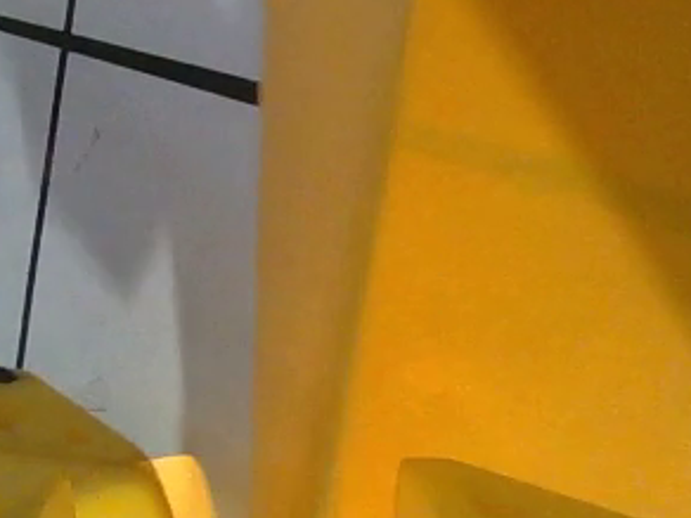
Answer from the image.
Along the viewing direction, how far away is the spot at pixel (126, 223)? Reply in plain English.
I'd estimate 18.3 centimetres.
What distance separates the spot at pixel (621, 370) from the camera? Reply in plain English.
That's 10.8 centimetres.
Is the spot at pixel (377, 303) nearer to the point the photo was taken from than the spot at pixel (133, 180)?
Yep
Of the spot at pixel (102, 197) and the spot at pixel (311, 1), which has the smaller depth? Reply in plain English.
Should be the spot at pixel (311, 1).
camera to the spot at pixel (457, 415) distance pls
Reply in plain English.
Maybe 12.5 centimetres.
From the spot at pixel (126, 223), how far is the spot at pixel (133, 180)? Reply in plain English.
Around 0.9 centimetres.
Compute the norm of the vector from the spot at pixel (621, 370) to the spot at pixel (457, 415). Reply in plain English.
Around 2.4 centimetres, point to point.
